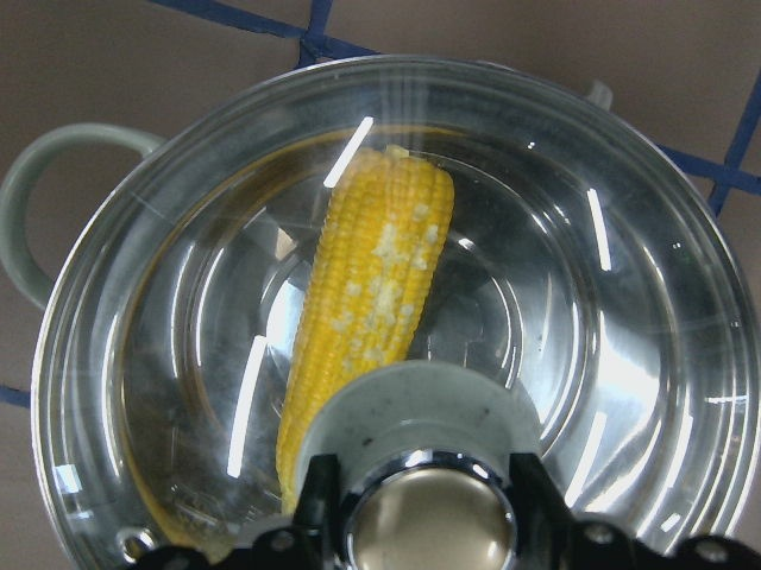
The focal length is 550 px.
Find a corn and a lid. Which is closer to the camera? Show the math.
Corn: at (392, 201), depth ≈ 21.9 cm
Lid: at (587, 290), depth ≈ 25.1 cm
Comparison: 21.9 < 25.1
Closer to the camera: corn
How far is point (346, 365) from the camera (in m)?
0.23
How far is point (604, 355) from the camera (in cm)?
25.5
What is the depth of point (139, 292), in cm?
19.6
